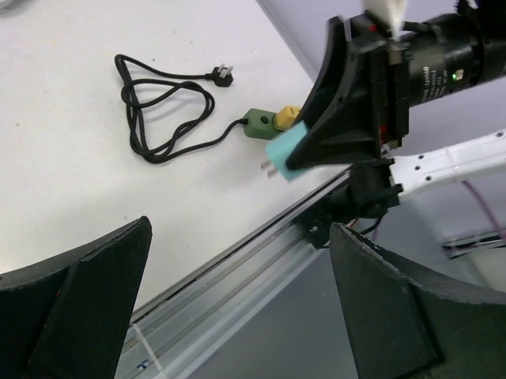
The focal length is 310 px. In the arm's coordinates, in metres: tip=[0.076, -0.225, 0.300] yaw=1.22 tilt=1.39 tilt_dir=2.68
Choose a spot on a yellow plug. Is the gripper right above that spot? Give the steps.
Yellow plug: at (283, 120)
Going straight down, the gripper lands at: (126, 299)
Offset right in the image ~ 0.200 m
Offset up in the image ~ 0.314 m
Image right, in the arm's axes = (cos(yaw), sin(yaw)) = (cos(1.22), sin(1.22)) = (0.344, 0.939)
Image up, in the arm's axes = (-sin(yaw), cos(yaw)) = (-0.939, 0.344)
Move = offset right * image right + offset up * image up = 0.200 * (0.344, 0.939) + 0.314 * (-0.939, 0.344) = (-0.226, 0.296) m
New position = tip + move = (0.076, -0.225) + (-0.226, 0.296) = (-0.150, 0.071) m
Distance to move = sqrt((-0.226)**2 + 0.296**2) = 0.372 m
Lined up (within 0.02 m)? 0.372 >= 0.02, so no
